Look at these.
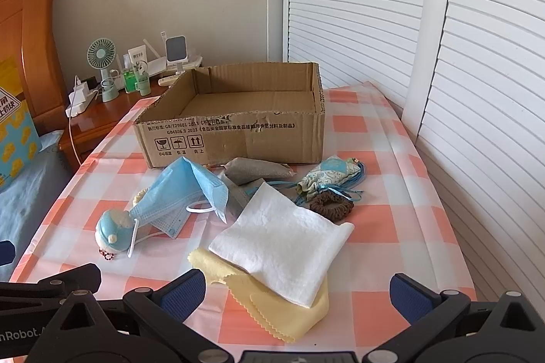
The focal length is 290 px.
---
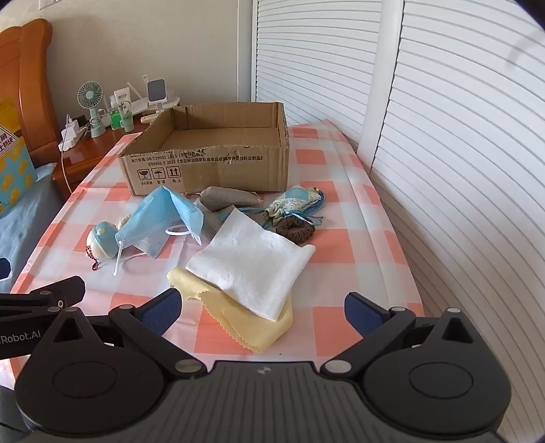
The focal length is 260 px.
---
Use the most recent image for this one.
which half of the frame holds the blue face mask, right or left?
Left.

